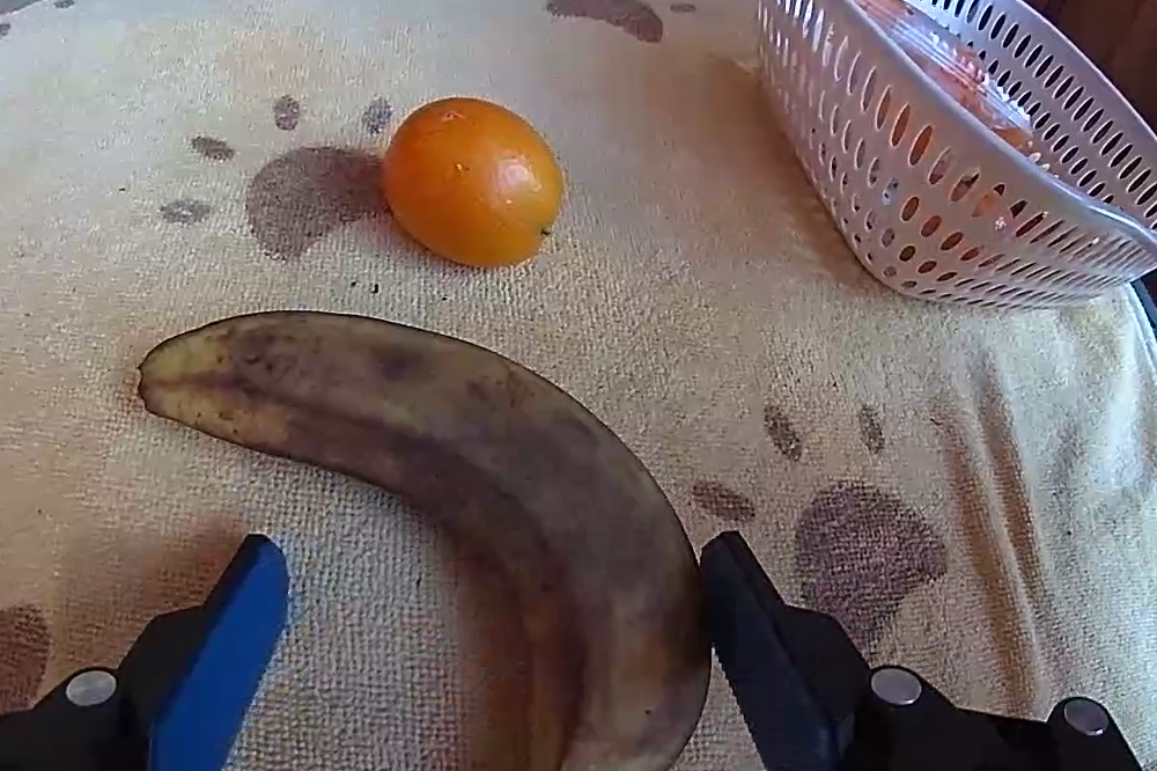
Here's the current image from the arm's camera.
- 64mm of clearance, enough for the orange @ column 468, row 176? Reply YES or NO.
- YES
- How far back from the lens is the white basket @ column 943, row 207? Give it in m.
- About 0.14m
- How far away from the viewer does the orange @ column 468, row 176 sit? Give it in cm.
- About 15cm
